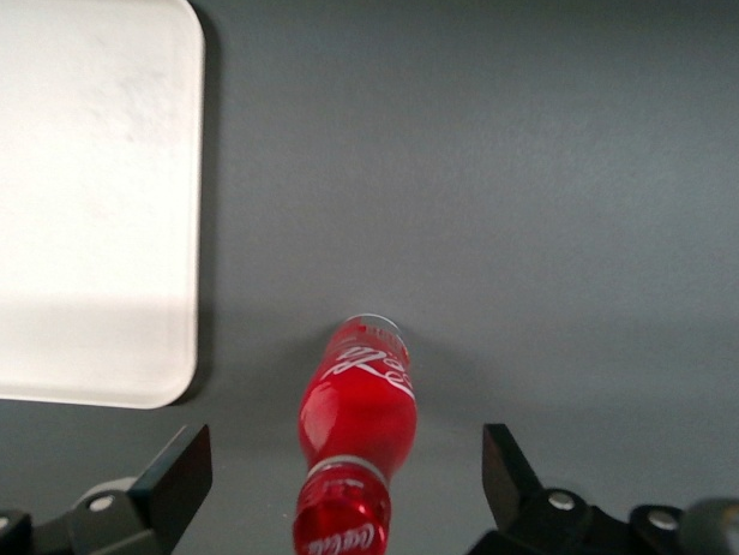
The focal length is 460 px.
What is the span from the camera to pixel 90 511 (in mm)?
95

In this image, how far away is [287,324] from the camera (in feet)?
1.015

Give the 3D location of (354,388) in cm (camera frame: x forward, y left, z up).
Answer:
(18.5, 0.6, -4.4)

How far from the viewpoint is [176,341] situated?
31.0 centimetres

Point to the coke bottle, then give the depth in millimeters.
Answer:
(354, 435), 161 millimeters

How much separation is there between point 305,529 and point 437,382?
7.72 inches

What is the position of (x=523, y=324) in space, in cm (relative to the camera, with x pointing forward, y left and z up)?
(30.8, -10.3, -3.2)

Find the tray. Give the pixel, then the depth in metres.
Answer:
(82, 190), 0.300 metres

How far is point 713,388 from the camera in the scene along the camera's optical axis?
0.311 m

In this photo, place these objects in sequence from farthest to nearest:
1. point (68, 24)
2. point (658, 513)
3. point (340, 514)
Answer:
point (68, 24), point (340, 514), point (658, 513)

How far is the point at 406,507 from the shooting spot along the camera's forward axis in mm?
322

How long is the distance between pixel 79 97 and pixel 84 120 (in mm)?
14

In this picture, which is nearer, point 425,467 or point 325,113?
point 325,113

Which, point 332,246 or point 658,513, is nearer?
point 658,513

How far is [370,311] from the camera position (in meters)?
0.308

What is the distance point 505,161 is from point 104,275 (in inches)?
10.79

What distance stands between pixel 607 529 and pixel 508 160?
242 mm

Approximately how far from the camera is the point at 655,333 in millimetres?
307

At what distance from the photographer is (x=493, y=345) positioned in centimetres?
30.9
